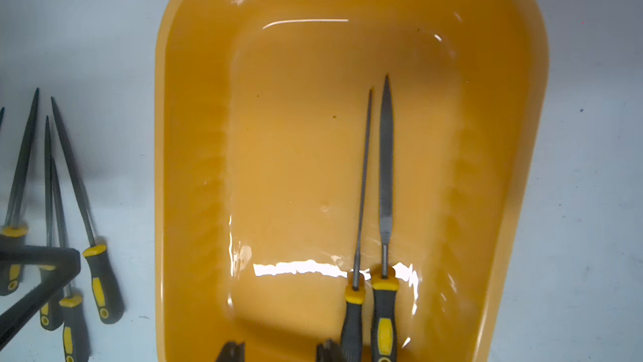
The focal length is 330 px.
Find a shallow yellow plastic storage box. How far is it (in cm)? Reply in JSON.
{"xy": [292, 18], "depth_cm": 20.4}
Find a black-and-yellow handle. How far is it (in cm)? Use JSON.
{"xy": [106, 289], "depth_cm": 26.9}
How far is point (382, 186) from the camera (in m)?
0.21
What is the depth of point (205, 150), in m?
0.21
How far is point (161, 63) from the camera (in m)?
0.16
